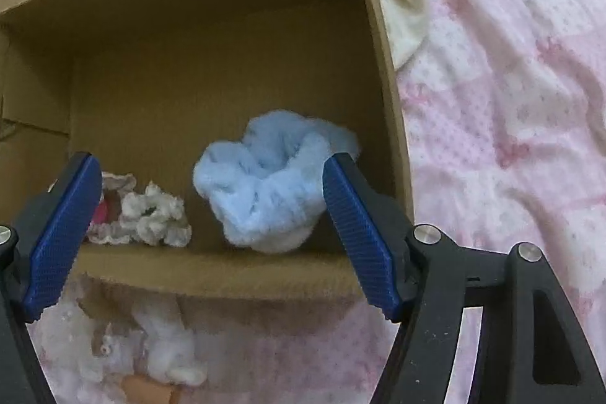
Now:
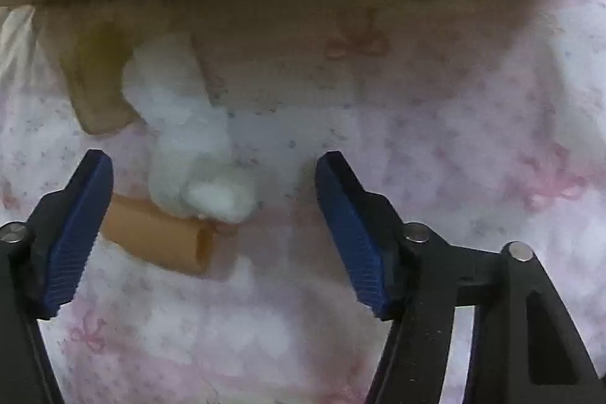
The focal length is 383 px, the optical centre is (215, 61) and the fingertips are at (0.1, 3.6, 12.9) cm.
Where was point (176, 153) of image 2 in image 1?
[164, 351]
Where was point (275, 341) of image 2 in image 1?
out of view
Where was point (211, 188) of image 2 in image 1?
[182, 369]
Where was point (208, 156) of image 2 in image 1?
[181, 354]
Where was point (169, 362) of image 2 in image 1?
out of view
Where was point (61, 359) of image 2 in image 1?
out of view
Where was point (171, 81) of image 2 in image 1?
[162, 313]
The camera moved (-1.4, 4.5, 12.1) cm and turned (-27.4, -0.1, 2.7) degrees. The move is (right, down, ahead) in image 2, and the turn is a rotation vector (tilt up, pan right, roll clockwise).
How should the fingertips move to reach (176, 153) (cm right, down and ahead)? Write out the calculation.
In image 1: (164, 351)
Lens distortion: too large to triangulate
Depth ≈ 12.5 cm
Right of the camera = (x − centre x) × depth ÷ focal length = (176 − 215) × 12.5 ÷ 383 = -1.3 cm
Down from the camera = (y − centre y) × depth ÷ focal length = (153 − 61) × 12.5 ÷ 383 = 3.0 cm
Offset = (right, down, depth) − fingertips = (-1.3, 3.0, 12.5) − (0.1, 3.6, 12.9) = (-1.4, -0.6, -0.4) cm
Between the fingers? yes
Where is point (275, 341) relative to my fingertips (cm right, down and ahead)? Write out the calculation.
In image 1: out of view, so can't triangulate
Depth ≈ 11.0 cm
Right of the camera ≈ 2.2 cm
Down from the camera ≈ 10.2 cm
Offset = (right, down, depth) − fingertips = (2.2, 10.2, 11.0) − (0.1, 3.6, 12.9) = (2.1, 6.6, -1.9) cm
Between the fingers? no
